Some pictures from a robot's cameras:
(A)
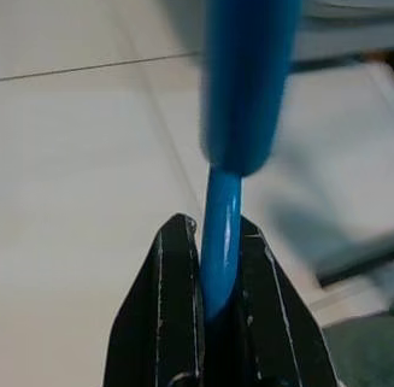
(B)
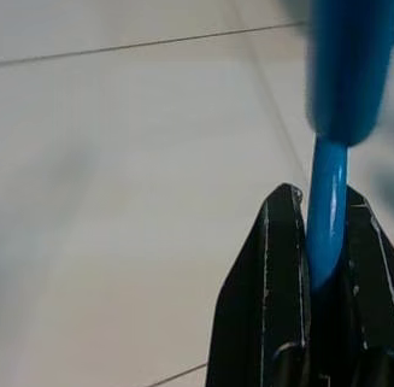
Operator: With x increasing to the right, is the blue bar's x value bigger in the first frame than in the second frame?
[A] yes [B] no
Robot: [B] no
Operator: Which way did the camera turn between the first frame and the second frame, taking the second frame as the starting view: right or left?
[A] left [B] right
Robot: [B] right
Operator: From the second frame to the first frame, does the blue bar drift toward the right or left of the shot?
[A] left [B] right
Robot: [A] left
